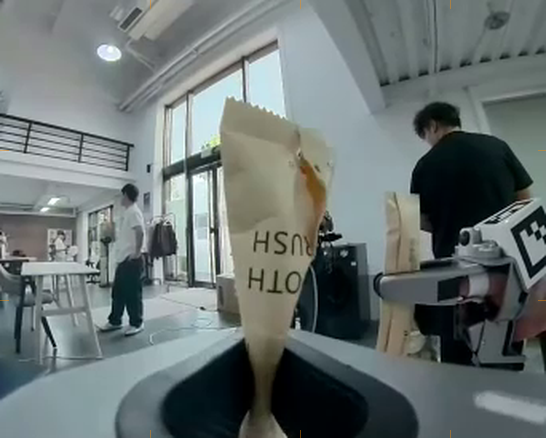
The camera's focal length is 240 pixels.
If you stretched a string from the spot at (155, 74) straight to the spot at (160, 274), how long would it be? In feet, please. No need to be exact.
15
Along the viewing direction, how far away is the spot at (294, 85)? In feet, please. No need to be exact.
11
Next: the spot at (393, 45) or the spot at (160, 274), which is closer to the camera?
spot at (393, 45)
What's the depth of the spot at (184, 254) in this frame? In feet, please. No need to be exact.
16
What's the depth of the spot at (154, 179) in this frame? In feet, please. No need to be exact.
17
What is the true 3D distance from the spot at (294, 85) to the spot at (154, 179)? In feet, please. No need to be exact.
12
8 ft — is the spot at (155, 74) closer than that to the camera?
No.
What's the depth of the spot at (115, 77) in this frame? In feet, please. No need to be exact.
17
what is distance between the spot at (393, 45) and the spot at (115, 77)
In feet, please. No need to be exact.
22
